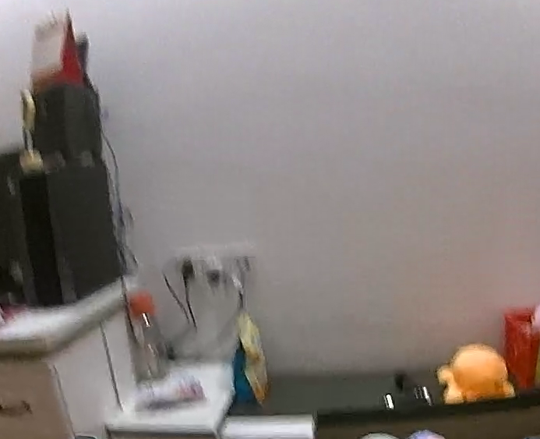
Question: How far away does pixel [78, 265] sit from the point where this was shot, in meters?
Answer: Around 1.172 meters.

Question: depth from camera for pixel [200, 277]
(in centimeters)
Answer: 139.2 centimeters, roughly.

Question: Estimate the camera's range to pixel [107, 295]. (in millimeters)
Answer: Approximately 1238 millimeters.

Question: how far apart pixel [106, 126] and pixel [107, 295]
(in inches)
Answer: About 20.8 inches, straight-line.

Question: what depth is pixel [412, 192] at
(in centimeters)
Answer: About 130.5 centimeters from the camera.

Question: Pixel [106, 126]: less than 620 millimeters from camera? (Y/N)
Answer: N

